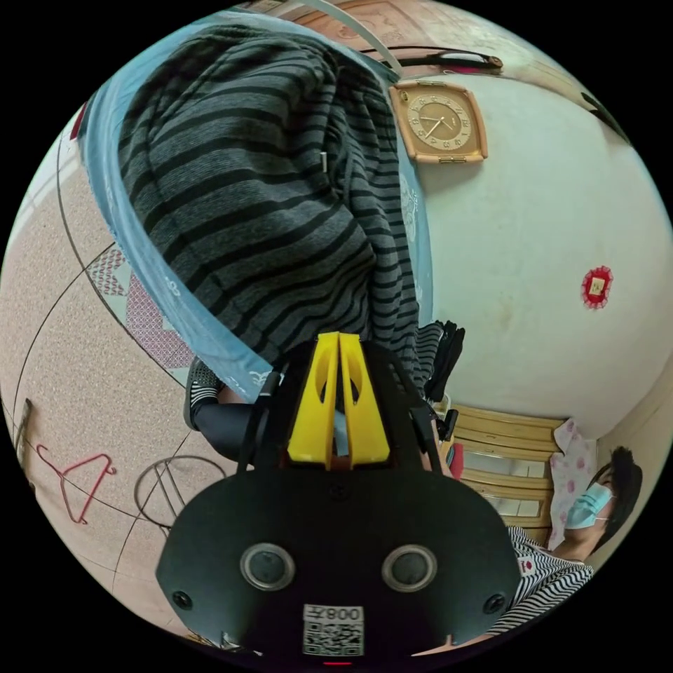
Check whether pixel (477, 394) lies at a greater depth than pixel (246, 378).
yes
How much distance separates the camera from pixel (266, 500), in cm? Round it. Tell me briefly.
The photo places pixel (266, 500) at a depth of 4 cm.
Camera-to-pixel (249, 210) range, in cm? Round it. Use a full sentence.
Relative to the camera, pixel (249, 210) sits at a depth of 12 cm.
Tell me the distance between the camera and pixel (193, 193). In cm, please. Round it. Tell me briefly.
The distance between the lens and pixel (193, 193) is 9 cm.
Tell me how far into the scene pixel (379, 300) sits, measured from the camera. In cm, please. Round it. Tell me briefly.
Pixel (379, 300) is at a depth of 35 cm.
